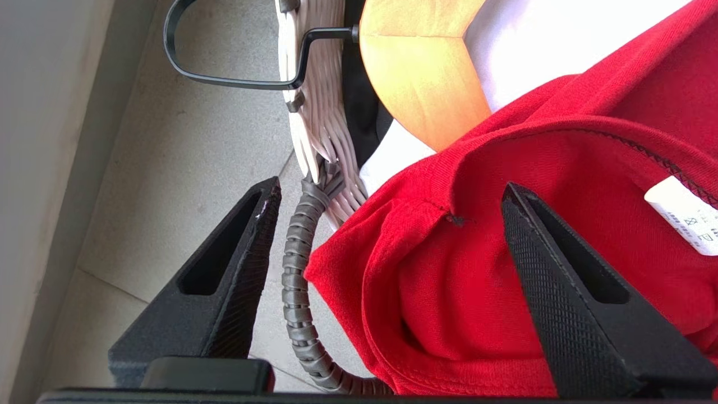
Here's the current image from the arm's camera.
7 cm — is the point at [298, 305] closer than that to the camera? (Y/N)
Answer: N
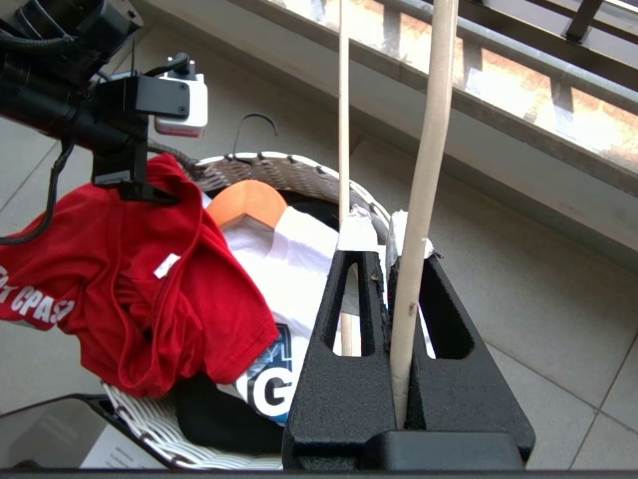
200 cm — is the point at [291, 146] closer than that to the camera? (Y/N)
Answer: Y
